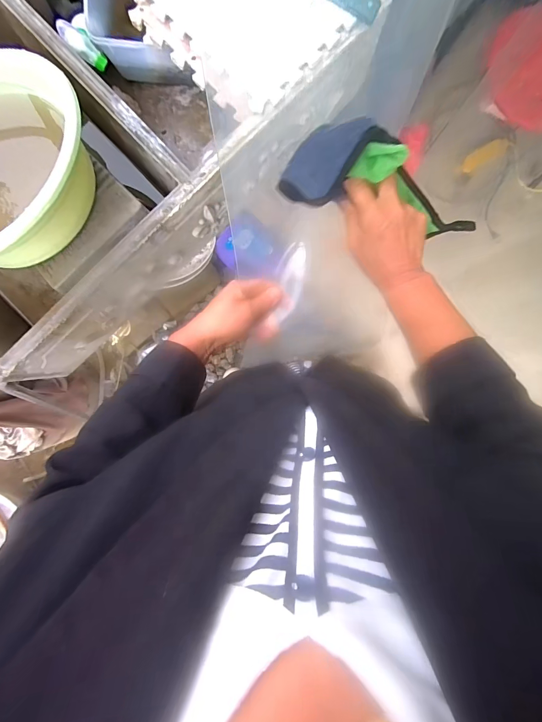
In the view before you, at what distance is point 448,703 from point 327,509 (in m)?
0.094

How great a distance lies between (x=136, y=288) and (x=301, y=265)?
1.392ft

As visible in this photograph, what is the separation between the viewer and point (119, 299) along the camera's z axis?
70.7cm

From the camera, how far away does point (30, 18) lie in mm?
607

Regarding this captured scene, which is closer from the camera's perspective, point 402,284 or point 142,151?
point 402,284

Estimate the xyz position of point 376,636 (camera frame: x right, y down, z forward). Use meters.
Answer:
(0.045, 0.119, 0.150)

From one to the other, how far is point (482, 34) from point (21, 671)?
5.399 ft

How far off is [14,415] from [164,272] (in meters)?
0.783

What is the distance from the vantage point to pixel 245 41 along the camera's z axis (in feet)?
2.040

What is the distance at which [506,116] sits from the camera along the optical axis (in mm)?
1152

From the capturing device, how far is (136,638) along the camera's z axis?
15.2 cm

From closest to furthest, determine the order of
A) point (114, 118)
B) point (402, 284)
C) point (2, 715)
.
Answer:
point (2, 715), point (402, 284), point (114, 118)

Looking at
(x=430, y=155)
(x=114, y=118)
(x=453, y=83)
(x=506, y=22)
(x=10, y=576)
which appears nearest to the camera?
(x=10, y=576)

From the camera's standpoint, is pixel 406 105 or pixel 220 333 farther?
pixel 406 105

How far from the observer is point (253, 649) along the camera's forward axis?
147 mm

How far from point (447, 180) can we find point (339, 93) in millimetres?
943

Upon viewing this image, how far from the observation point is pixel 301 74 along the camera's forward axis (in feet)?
1.982

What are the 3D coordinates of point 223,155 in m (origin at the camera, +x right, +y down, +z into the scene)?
(-0.086, -0.370, 0.626)

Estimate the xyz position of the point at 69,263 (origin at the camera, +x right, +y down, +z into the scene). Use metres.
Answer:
(-0.367, -0.178, 0.631)

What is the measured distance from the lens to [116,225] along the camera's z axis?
626mm

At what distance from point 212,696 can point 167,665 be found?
2.3 cm

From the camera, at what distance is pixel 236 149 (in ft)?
2.054

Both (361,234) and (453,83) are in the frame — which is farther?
(453,83)
